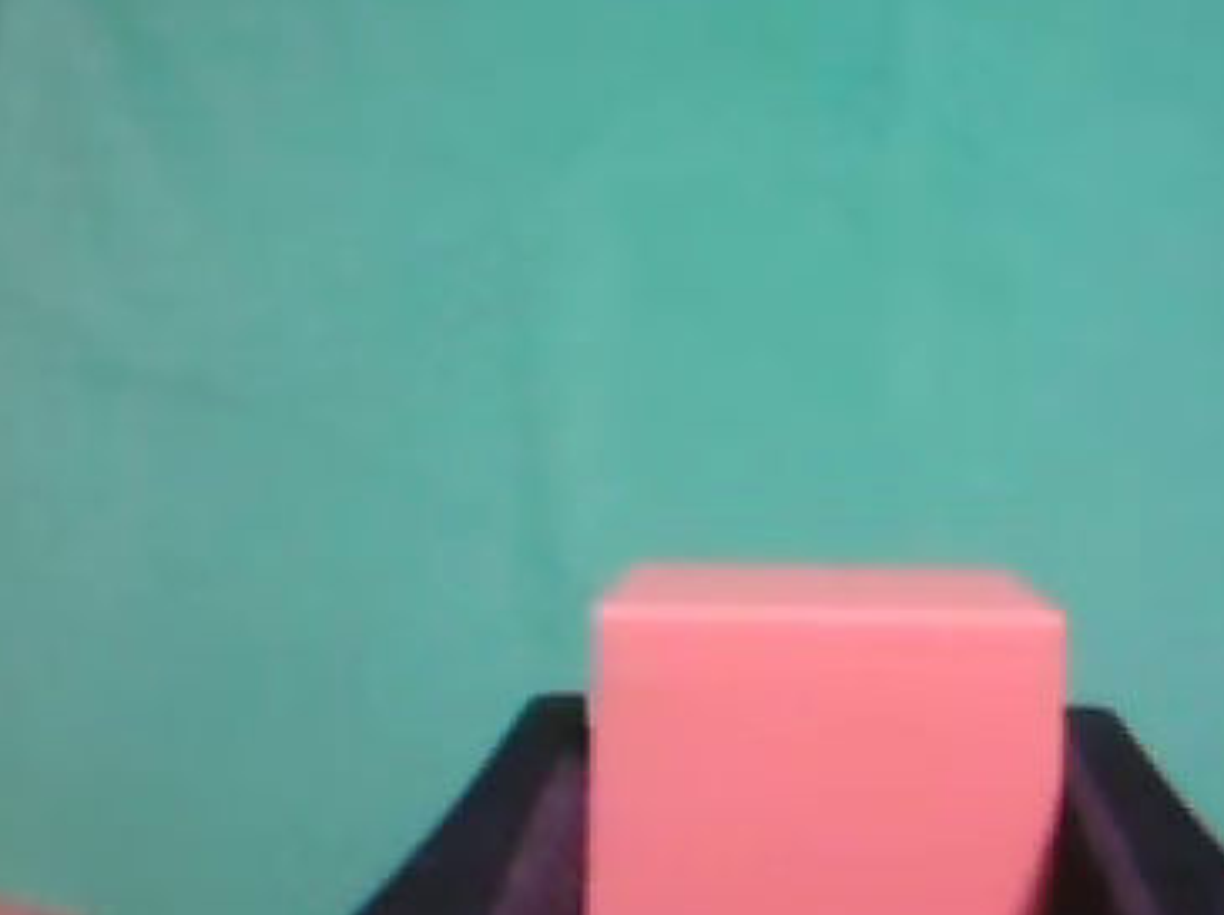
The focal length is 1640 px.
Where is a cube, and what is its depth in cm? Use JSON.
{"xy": [829, 745], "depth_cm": 10.8}
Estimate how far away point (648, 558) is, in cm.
38.1
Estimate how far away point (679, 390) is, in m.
0.39
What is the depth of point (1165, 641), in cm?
37.4
